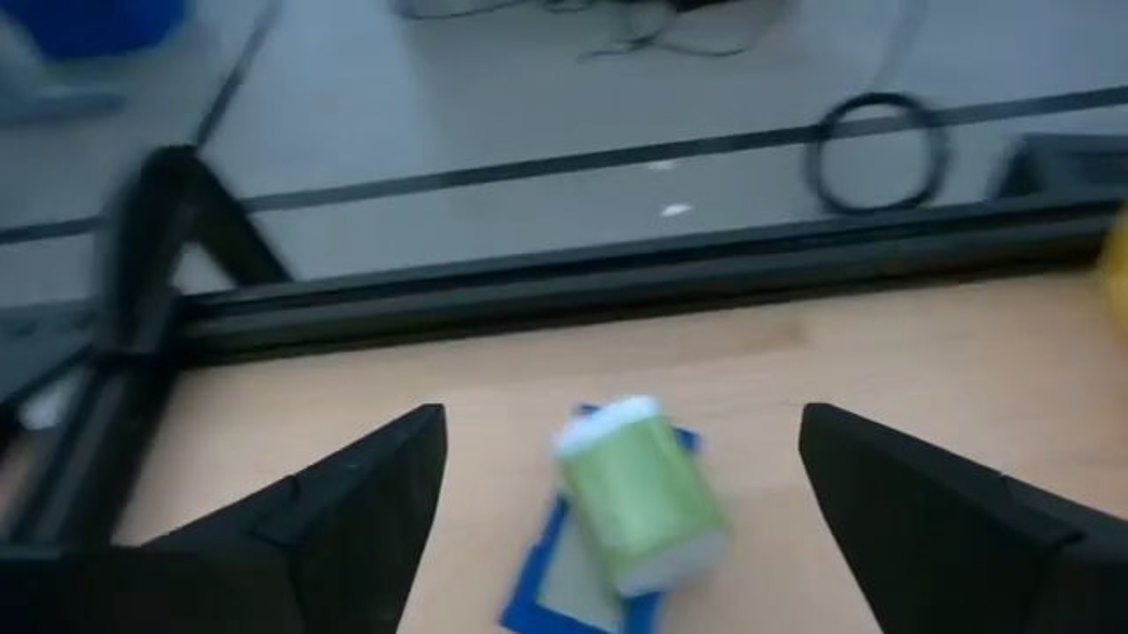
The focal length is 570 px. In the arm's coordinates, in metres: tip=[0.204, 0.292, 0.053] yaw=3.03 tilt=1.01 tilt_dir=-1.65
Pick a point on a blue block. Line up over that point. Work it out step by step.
Blue block: at (536, 582)
Where the gripper would land: (619, 461)
Error right in the picture ≈ -0.021 m
Error up in the picture ≈ -0.016 m
Picture right, in the arm's axes = (cos(yaw), sin(yaw)) = (cos(3.03), sin(3.03)) = (-0.994, 0.111)
Picture up, in the arm's axes = (-sin(yaw), cos(yaw)) = (-0.111, -0.994)
Move = error right · picture right + error up · picture up = -0.021 · (-0.994, 0.111) + (-0.016) · (-0.111, -0.994) = (0.023, 0.014) m
New position = tip + move = (0.204, 0.292) + (0.023, 0.014) = (0.227, 0.306) m
Distance to move = √(0.023² + 0.014²) = 0.027 m
Lined up before moving (within 0.02 m)? 0.027 ≥ 0.02, so no
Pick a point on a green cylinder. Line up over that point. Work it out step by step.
Green cylinder: at (644, 508)
Where the gripper would land: (619, 461)
Error right in the picture ≈ 0.004 m
Error up in the picture ≈ -0.010 m
Picture right, in the arm's axes = (cos(yaw), sin(yaw)) = (cos(3.03), sin(3.03)) = (-0.994, 0.111)
Picture up, in the arm's axes = (-sin(yaw), cos(yaw)) = (-0.111, -0.994)
Move = error right · picture right + error up · picture up = 0.004 · (-0.994, 0.111) + (-0.010) · (-0.111, -0.994) = (-0.003, 0.010) m
New position = tip + move = (0.204, 0.292) + (-0.003, 0.010) = (0.201, 0.302) m
Distance to move = √((-0.003)² + 0.010²) = 0.010 m
Lined up before moving (within 0.02 m)? 0.010 < 0.02, so yes
